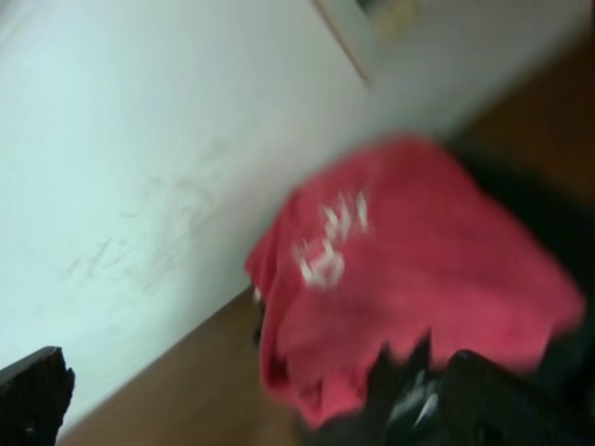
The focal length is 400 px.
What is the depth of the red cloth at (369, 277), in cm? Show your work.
Physical size ≈ 21.5 cm
Endpoints: (265, 306), (530, 235)
Apparent size = √((530 − 265)² + (306 − 235)²) = 274 px
Depth = focal length × physical size ÷ apparent size = 400 × 21.5 ÷ 274 = 31.4 cm
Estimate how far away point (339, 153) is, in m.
0.43
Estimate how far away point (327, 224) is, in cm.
34.2
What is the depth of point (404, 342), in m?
0.27
